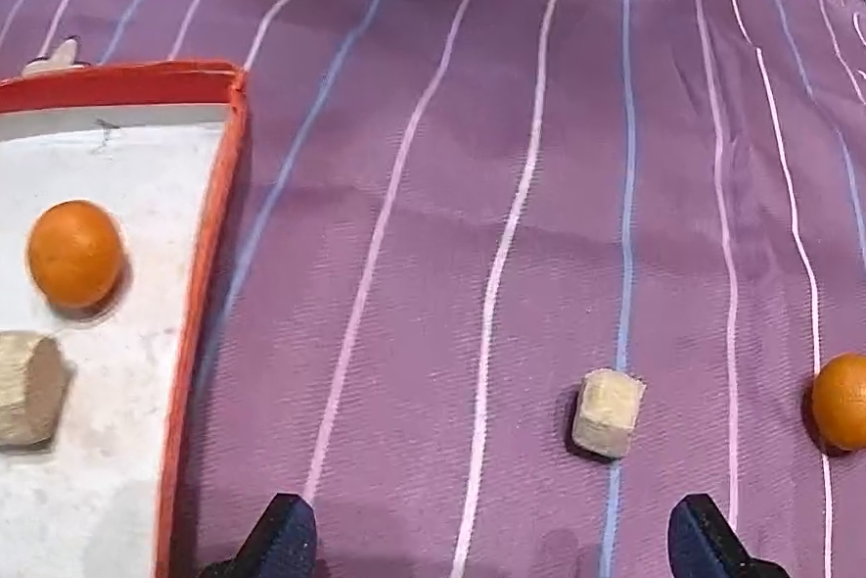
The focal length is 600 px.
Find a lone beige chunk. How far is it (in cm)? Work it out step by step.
Pixel: (607, 411)
Edges: (593, 456), (617, 370)
Apparent span = √((617 - 593)² + (456 - 370)²) = 89 px
Physical span ≈ 2.6 cm
Depth = focal length × physical span / apparent span = 600 × 2.6 / 89 = 17.5 cm
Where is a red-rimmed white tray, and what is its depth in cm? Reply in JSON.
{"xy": [206, 231], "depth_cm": 16.4}
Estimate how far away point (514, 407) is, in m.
0.18
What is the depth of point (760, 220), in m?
0.24
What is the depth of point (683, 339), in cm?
20.6
